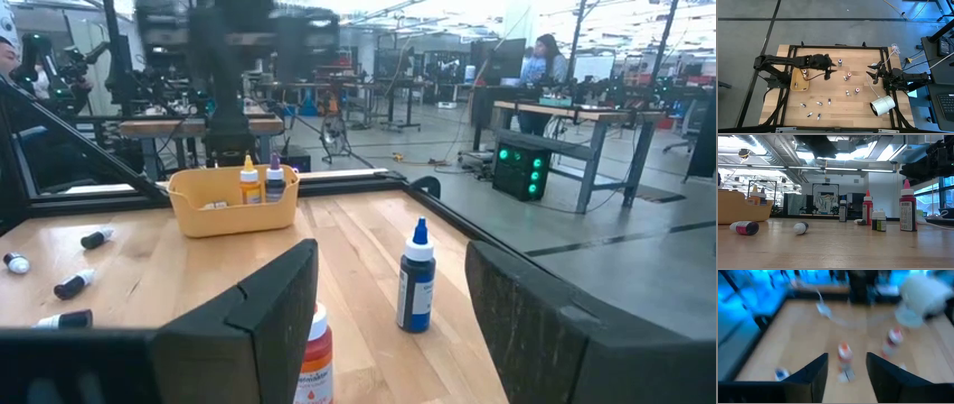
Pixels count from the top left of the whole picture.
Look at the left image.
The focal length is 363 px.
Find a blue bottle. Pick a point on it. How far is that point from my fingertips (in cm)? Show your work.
Where the fingertips would meet: pixel (393, 261), depth ≈ 10.9 cm
Blue bottle: pixel (417, 285), depth ≈ 35.7 cm
Forward = object depth - fingertip depth = 35.7 - 10.9 = 24.8 cm
Right of the fingertips ≈ 4.8 cm
Down from the fingertips ≈ 6.6 cm
Straight-line distance = √(forward² + right² + down²) = √(24.8² + 4.8² + 6.6²) = 26.1 cm
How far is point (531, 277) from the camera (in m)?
0.08
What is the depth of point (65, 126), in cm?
62.7
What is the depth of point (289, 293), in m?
0.08
